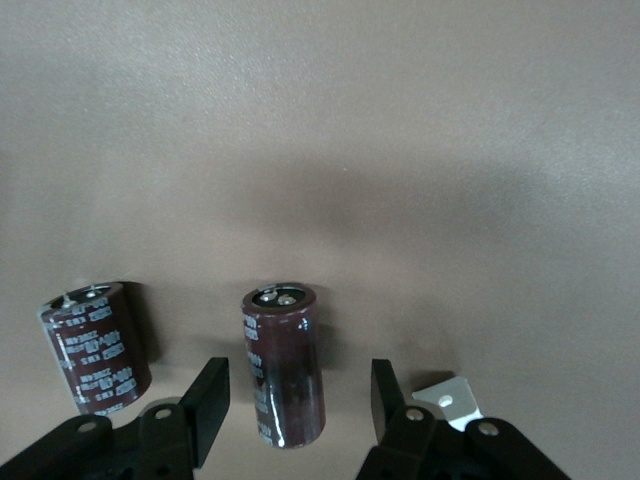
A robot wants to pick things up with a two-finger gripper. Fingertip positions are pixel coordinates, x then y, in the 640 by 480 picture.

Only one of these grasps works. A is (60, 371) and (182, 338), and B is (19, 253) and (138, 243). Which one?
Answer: A

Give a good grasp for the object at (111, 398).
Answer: [[72, 269], [150, 394]]

